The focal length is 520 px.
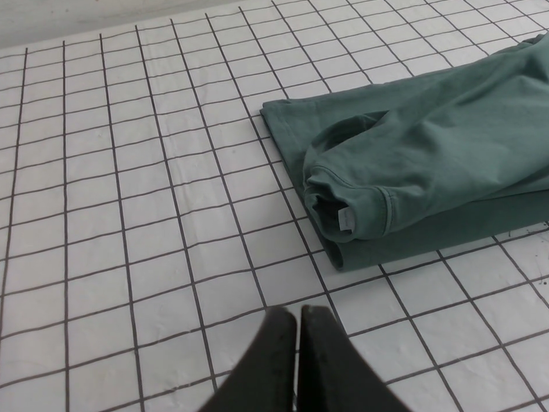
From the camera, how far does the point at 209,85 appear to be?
0.599 m

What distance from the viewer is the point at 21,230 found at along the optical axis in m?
0.462

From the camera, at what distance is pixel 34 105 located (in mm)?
600

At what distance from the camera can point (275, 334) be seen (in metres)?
0.098

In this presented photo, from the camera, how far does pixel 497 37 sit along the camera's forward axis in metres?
0.624

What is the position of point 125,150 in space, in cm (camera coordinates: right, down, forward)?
(-14.9, -5.5, 52.9)

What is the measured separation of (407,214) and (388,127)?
0.123 m

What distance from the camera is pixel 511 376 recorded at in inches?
13.13

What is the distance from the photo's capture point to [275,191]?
471 mm

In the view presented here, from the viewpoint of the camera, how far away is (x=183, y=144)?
529 mm

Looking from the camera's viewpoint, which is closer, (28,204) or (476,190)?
(476,190)

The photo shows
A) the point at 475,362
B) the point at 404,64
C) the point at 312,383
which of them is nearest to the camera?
the point at 312,383

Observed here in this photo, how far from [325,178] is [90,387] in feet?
0.727

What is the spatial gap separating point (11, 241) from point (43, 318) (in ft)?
0.310

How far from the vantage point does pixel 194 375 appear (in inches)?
13.91

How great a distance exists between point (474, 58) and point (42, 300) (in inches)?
19.93

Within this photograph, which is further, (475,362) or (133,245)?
(133,245)

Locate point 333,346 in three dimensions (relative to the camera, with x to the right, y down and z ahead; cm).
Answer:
(1.1, 2.5, 9.4)

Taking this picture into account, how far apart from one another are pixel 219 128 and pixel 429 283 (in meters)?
0.270

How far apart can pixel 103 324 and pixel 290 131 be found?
0.251 m

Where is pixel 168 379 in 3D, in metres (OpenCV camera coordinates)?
(-0.071, 0.116, 0.352)

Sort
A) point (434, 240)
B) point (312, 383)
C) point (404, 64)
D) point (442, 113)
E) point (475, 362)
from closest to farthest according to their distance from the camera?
point (312, 383) < point (475, 362) < point (434, 240) < point (442, 113) < point (404, 64)

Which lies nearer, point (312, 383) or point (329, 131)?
point (312, 383)
